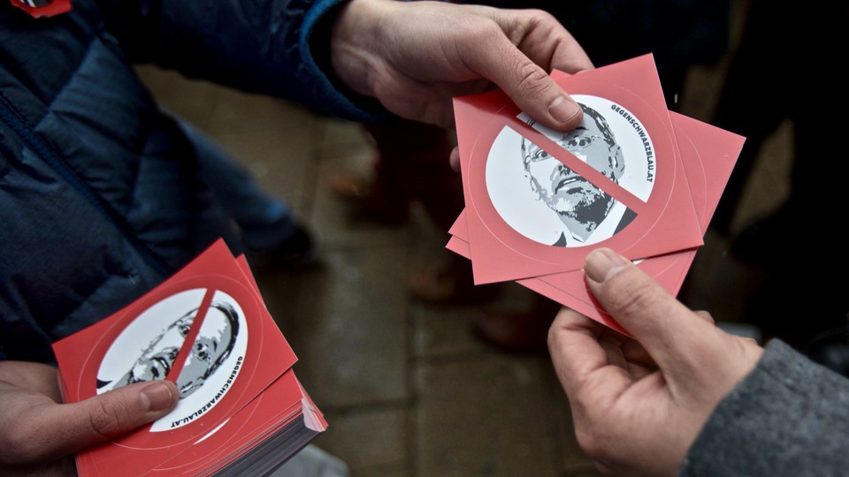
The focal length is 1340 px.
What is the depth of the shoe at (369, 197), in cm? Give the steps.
Edges: (330, 185), (409, 207)
Physical size parallel to the image plane ≈ 6.2 cm
Apparent size = √((409 - 330)² + (207 - 185)²) = 82 px
Depth = focal length × physical size / apparent size = 1340 × 6.2 / 82 = 101.3 cm
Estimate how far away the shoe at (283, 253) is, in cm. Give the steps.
Edges: (253, 270), (313, 236)
Physical size parallel to the image plane ≈ 4.9 cm
Apparent size = √((313 - 253)² + (270 - 236)²) = 69 px
Depth = focal length × physical size / apparent size = 1340 × 4.9 / 69 = 95.2 cm
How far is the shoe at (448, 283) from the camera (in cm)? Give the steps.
Edges: (408, 287), (499, 284)
Physical size parallel to the image plane ≈ 6.0 cm
Apparent size = √((499 - 408)² + (287 - 284)²) = 91 px
Depth = focal length × physical size / apparent size = 1340 × 6.0 / 91 = 88.4 cm
